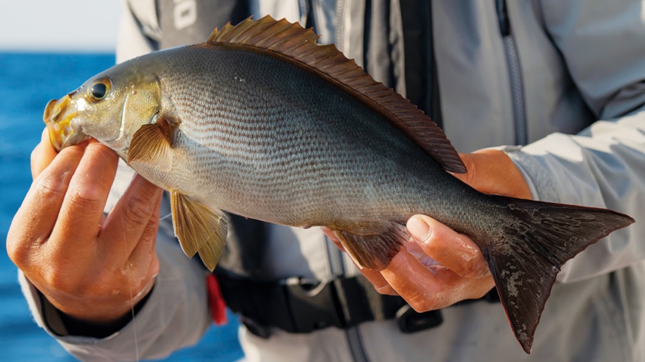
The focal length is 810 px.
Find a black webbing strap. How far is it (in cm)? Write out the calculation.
Position in the image: (317, 304)
Edge pixels: (224, 297), (493, 301)
Size in pixels = sqrt((493 - 224)^2 + (301 - 297)^2) = 269 px
Actual size ≈ 19.8 cm
Distance from the camera = focal length * actual size / size in pixels = 810 * 19.8 / 269 = 59.6 cm
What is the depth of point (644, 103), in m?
0.572
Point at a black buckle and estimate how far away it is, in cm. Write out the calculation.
Position in the image: (313, 304)
Edge pixels: (283, 282), (344, 326)
Size in pixels = sqrt((344 - 283)^2 + (326 - 282)^2) = 75 px
Actual size ≈ 5.5 cm
Distance from the camera = focal length * actual size / size in pixels = 810 * 5.5 / 75 = 59.4 cm
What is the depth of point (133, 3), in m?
0.673
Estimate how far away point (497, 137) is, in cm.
59.4
